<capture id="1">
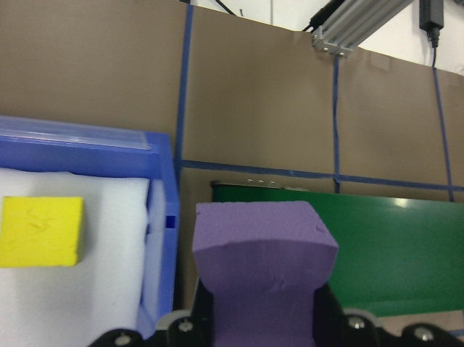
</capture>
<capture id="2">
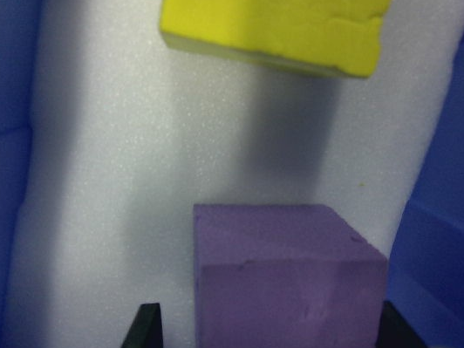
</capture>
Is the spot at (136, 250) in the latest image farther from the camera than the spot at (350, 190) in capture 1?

no

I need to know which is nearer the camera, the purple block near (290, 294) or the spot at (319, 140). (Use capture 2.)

purple block near (290, 294)

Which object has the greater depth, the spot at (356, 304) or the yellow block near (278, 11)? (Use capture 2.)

spot at (356, 304)

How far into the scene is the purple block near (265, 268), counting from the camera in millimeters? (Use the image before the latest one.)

135

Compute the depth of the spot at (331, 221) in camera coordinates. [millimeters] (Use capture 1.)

417

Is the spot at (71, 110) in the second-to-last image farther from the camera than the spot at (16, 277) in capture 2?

yes

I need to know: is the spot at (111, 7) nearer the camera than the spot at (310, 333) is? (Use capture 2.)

no

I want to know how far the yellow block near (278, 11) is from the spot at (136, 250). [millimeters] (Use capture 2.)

119

